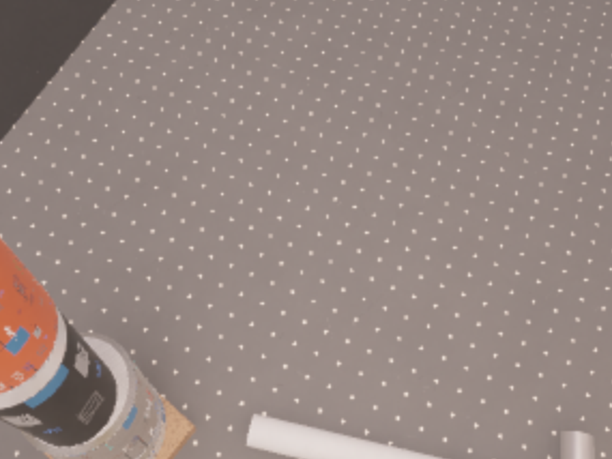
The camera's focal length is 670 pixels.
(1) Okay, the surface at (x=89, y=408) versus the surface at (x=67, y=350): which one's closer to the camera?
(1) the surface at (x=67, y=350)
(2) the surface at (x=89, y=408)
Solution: 1
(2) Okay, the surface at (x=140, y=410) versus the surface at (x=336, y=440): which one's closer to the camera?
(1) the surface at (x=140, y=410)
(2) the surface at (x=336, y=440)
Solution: 1
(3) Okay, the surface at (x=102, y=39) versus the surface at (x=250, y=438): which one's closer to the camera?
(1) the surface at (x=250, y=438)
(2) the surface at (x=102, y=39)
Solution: 1
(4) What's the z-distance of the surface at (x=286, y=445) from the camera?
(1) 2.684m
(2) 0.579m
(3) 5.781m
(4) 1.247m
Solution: 2
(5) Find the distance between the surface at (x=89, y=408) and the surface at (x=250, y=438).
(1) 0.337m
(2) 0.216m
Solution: 2
